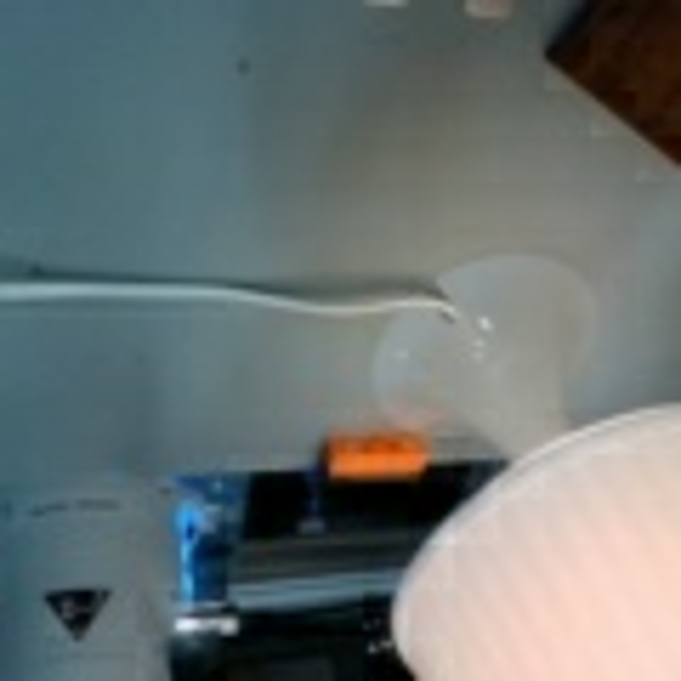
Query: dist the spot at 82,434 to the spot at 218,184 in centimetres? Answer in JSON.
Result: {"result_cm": 15.3}
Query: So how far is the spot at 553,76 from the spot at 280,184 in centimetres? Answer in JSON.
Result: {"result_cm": 12.6}
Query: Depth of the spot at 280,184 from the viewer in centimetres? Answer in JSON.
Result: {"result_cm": 37.1}
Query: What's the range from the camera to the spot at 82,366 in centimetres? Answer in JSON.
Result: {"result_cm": 40.7}
